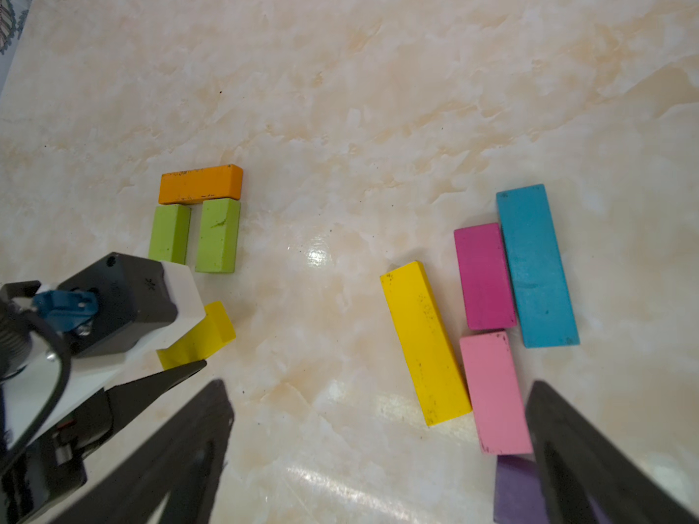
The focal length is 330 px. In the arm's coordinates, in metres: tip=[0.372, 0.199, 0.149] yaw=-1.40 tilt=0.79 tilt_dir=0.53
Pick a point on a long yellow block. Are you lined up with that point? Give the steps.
Long yellow block: at (423, 343)
Going straight down, the gripper lands at: (449, 358)
Gap right in the image ≈ -0.016 m
Gap up in the image ≈ 0.008 m
Image right, in the arm's axes = (cos(yaw), sin(yaw)) = (cos(-1.40), sin(-1.40)) = (0.170, -0.985)
Image up, in the arm's axes = (-sin(yaw), cos(yaw)) = (0.985, 0.170)
Move = gap right × image right + gap up × image up = -0.016 × (0.170, -0.985) + 0.008 × (0.985, 0.170) = (0.005, 0.017) m
New position = tip + move = (0.372, 0.199) + (0.005, 0.017) = (0.377, 0.216) m
Length of the move = √(0.005² + 0.017²) = 0.018 m
Lined up (within 0.02 m)? 0.018 < 0.02, so yes
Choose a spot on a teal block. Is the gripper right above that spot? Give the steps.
Teal block: at (536, 265)
Going straight down, the gripper lands at: (449, 358)
Gap right in the image ≈ 0.056 m
Gap up in the image ≈ 0.052 m
Image right, in the arm's axes = (cos(yaw), sin(yaw)) = (cos(-1.40), sin(-1.40)) = (0.170, -0.985)
Image up, in the arm's axes = (-sin(yaw), cos(yaw)) = (0.985, 0.170)
Move = gap right × image right + gap up × image up = 0.056 × (0.170, -0.985) + 0.052 × (0.985, 0.170) = (0.061, -0.046) m
New position = tip + move = (0.372, 0.199) + (0.061, -0.046) = (0.433, 0.153) m
Length of the move = √(0.061² + (-0.046)²) = 0.076 m
Lined up (within 0.02 m)? 0.076 ≥ 0.02, so no
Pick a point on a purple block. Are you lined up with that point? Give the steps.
Purple block: at (516, 491)
Going straight down, the gripper lands at: (449, 358)
Gap right in the image ≈ 0.034 m
Gap up in the image ≈ -0.064 m
Image right, in the arm's axes = (cos(yaw), sin(yaw)) = (cos(-1.40), sin(-1.40)) = (0.170, -0.985)
Image up, in the arm's axes = (-sin(yaw), cos(yaw)) = (0.985, 0.170)
Move = gap right × image right + gap up × image up = 0.034 × (0.170, -0.985) + (-0.064) × (0.985, 0.170) = (-0.057, -0.044) m
New position = tip + move = (0.372, 0.199) + (-0.057, -0.044) = (0.315, 0.155) m
Length of the move = √((-0.057)² + (-0.044)²) = 0.072 m
Lined up (within 0.02 m)? 0.072 ≥ 0.02, so no
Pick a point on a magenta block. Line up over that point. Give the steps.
Magenta block: at (482, 277)
Going straight down, the gripper lands at: (449, 358)
Gap right in the image ≈ 0.023 m
Gap up in the image ≈ 0.046 m
Image right, in the arm's axes = (cos(yaw), sin(yaw)) = (cos(-1.40), sin(-1.40)) = (0.170, -0.985)
Image up, in the arm's axes = (-sin(yaw), cos(yaw)) = (0.985, 0.170)
Move = gap right × image right + gap up × image up = 0.023 × (0.170, -0.985) + 0.046 × (0.985, 0.170) = (0.049, -0.015) m
New position = tip + move = (0.372, 0.199) + (0.049, -0.015) = (0.421, 0.184) m
Length of the move = √(0.049² + (-0.015)²) = 0.051 m
Lined up before the move (within 0.02 m)? 0.051 ≥ 0.02, so no
